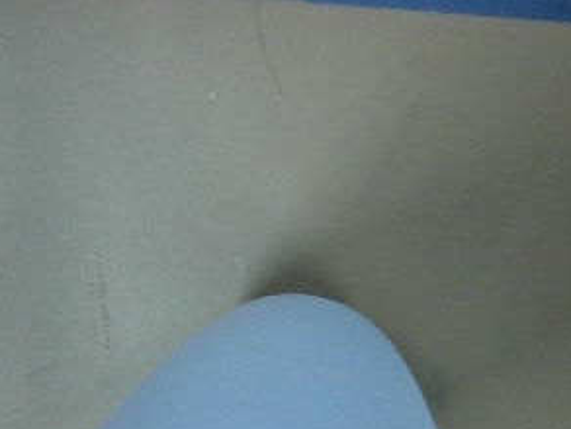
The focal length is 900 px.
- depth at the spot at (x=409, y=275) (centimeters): 21.1
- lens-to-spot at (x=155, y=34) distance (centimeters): 20.4
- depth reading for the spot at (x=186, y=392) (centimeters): 14.9
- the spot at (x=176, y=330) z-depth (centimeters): 22.4
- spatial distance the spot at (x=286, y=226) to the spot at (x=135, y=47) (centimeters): 5.1
